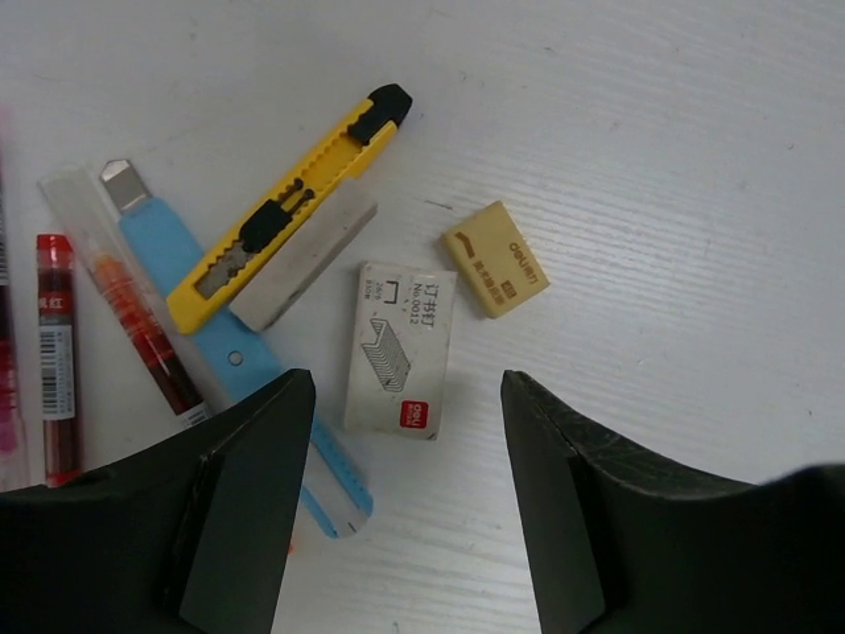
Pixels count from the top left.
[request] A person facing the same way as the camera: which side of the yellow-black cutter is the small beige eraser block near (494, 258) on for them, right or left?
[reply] right
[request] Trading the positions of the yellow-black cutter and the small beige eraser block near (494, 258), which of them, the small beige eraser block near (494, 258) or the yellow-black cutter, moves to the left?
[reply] the small beige eraser block
